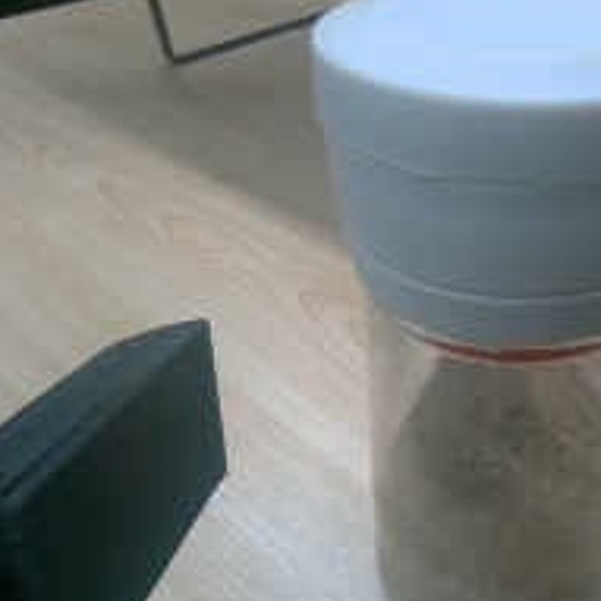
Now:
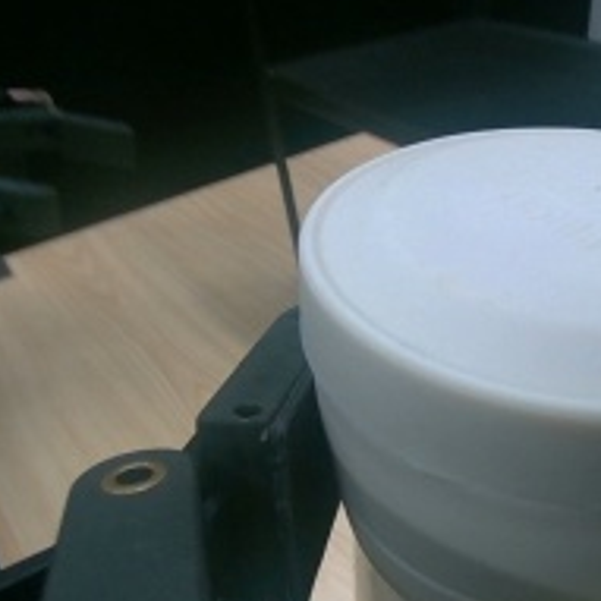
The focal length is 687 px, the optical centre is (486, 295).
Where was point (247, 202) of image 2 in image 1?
[108, 14]
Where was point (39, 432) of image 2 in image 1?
out of view
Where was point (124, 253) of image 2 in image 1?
out of view
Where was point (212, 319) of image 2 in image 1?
[62, 97]
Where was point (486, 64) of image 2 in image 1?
out of view
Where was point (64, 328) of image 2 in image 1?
out of view
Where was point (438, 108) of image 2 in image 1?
out of view
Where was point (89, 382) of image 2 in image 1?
out of view
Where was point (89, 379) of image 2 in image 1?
out of view
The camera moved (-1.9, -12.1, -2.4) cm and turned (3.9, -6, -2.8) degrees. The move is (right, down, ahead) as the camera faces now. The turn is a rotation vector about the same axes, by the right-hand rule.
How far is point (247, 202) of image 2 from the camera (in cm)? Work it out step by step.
Match in image 1: (108, 14)
Lens distortion: small
Without the rotation = (108, 14) rotated by (-3.9, 6, 2.8) degrees = (217, 64)
Shift in y = 64 − 202 = -138 px
Pixels from centre = 64 − 295 = -231 px
Depth = (focal length × move down − pixels from centre × move ahead) ÷ shift = (687 × (-12.1) − (-231) × (-2.4)) ÷ (-138) = (-8312.7 − 554.4) ÷ (-138) = -8867.1 ÷ (-138) = 64.3 cm
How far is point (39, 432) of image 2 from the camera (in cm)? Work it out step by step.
Match in image 1: out of view, so can't triangulate
Depth by eye ≈ 39.4 cm
